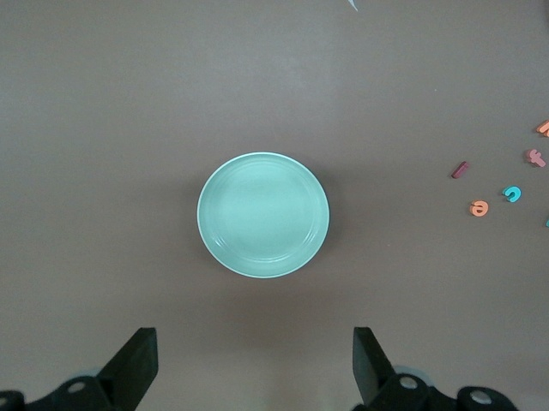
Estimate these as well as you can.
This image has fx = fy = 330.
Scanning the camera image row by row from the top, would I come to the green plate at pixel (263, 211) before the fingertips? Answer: yes
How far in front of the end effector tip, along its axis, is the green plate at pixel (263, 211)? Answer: 35.6 cm
